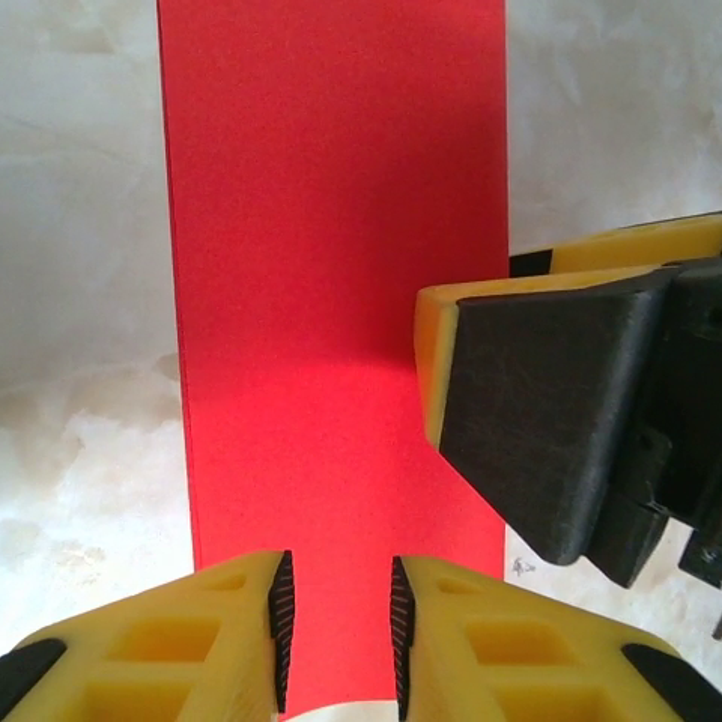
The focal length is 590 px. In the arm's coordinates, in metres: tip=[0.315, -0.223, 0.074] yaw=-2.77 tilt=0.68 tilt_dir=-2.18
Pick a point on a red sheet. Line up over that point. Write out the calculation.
Red sheet: at (337, 127)
Spot straight below the gripper: (206, 486)
Error right in the picture ≈ 0.035 m
Error up in the picture ≈ 0.089 m
Picture right, in the arm's axes = (cos(yaw), sin(yaw)) = (cos(-2.77), sin(-2.77)) = (-0.932, -0.363)
Picture up, in the arm's axes = (-sin(yaw), cos(yaw)) = (0.363, -0.932)
Move = error right × picture right + error up × picture up = 0.035 × (-0.932, -0.363) + 0.089 × (0.363, -0.932) = (0.000, -0.096) m
New position = tip + move = (0.315, -0.223) + (0.000, -0.096) = (0.315, -0.319) m
Distance to move = √(0.000² + (-0.096)²) = 0.096 m
Lined up to begin with (within 0.02 m)? 0.096 ≥ 0.02, so no
